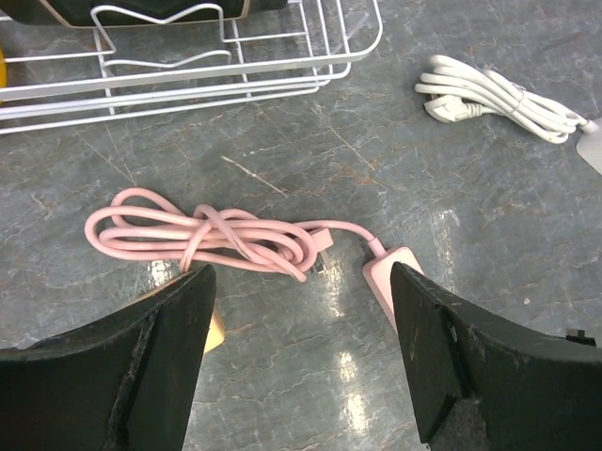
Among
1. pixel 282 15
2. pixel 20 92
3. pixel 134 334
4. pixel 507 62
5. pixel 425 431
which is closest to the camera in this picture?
pixel 134 334

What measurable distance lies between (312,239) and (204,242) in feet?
0.280

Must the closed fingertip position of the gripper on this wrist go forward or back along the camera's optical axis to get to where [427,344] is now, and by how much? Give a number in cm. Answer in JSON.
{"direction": "back", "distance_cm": 4.5}

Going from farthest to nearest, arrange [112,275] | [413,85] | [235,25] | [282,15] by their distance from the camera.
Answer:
[413,85] → [282,15] → [235,25] → [112,275]

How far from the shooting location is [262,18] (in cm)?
33.6

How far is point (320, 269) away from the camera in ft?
1.106

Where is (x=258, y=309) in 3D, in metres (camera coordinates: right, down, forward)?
(-0.042, 0.073, 0.323)

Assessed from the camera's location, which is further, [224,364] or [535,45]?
[535,45]

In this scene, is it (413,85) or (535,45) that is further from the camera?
(535,45)

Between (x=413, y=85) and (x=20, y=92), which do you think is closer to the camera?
(x=20, y=92)

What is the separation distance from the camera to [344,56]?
228 mm

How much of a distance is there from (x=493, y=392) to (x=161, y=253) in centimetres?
27.2

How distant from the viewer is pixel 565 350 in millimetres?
64

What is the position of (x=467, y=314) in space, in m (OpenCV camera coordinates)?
(0.040, 0.022, 0.092)

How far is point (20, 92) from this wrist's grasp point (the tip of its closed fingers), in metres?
0.180

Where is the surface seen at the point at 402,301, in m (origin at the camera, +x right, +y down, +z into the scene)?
(0.034, 0.027, 0.132)

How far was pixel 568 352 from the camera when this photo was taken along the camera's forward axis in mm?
61

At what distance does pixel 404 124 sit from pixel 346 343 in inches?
8.62

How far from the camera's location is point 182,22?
257mm

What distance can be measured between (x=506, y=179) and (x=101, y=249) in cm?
39.1

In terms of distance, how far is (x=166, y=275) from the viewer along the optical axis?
308mm

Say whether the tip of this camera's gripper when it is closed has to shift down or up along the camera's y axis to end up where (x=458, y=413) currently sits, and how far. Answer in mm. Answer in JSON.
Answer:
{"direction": "down", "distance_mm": 25}

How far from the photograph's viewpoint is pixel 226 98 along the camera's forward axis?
328 mm

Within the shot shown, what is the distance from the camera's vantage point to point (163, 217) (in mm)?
282

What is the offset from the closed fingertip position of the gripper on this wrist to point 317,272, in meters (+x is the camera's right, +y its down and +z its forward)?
(0.012, 0.023, 0.187)

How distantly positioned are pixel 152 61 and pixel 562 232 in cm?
44.7

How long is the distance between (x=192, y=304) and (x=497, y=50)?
42.4 centimetres
